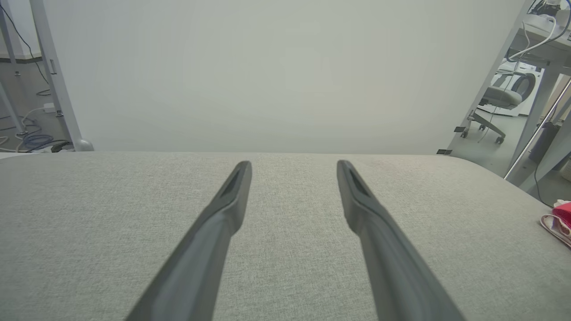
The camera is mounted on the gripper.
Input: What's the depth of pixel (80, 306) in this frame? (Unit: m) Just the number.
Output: 0.166
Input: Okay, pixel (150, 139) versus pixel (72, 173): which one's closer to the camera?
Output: pixel (72, 173)
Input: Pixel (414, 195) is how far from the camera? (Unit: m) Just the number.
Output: 0.365
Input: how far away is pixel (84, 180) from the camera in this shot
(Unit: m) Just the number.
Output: 0.294
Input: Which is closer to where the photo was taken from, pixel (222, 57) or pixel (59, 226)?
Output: pixel (59, 226)
